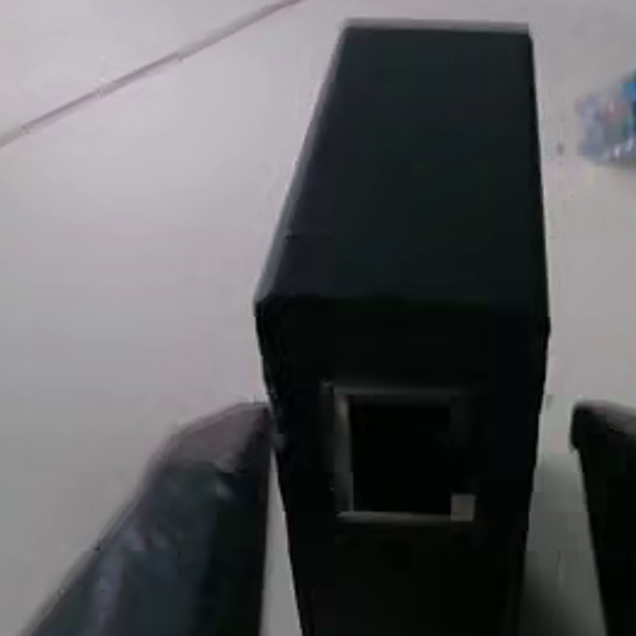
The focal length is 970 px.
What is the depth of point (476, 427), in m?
0.08
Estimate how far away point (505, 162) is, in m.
0.10
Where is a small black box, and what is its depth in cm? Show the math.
Position in the image: (408, 356)
Edges: (267, 382), (542, 389)
Apparent size = √((542 − 267)² + (389 − 382)²) = 275 px
Physical size ≈ 2.3 cm
Distance = focal length × physical size ÷ apparent size = 970 × 2.3 ÷ 275 = 8.1 cm
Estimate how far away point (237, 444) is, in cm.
8.9
